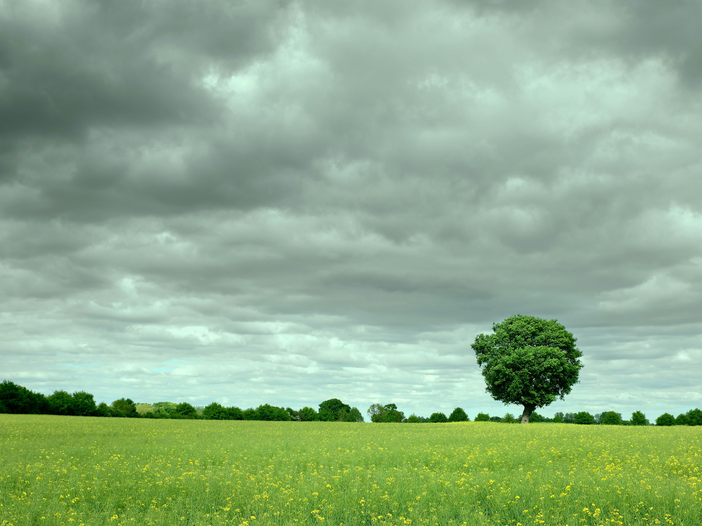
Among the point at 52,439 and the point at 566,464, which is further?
the point at 52,439

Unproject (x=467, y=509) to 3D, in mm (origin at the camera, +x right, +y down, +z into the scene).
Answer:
(2784, 5901, 11608)

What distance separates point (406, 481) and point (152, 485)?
7.45m

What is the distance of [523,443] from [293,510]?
17408 mm

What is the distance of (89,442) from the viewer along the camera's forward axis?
28.6m

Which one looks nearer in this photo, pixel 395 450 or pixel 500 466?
pixel 500 466

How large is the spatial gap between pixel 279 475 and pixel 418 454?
7.08 meters

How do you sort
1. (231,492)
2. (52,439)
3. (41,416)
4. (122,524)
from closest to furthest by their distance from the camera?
(122,524) → (231,492) → (52,439) → (41,416)

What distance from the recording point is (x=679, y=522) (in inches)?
415

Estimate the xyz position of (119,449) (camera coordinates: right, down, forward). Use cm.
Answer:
(-1092, 892, 2385)

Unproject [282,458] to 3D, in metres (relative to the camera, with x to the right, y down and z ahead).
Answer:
(-2.71, 7.91, 19.94)

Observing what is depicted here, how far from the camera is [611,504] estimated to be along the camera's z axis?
11.9 metres

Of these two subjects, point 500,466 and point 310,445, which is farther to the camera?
point 310,445

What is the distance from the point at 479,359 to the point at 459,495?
4725 centimetres

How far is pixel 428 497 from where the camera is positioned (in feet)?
41.9

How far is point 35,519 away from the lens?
11323 mm

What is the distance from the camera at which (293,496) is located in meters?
13.0

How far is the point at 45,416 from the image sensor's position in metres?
69.1

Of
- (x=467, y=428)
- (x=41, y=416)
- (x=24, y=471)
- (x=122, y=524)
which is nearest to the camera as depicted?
(x=122, y=524)

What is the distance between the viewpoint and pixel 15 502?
12.7 meters

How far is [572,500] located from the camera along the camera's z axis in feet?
40.2

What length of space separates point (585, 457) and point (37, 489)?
19.3 m

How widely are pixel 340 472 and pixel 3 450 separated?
57.5 feet
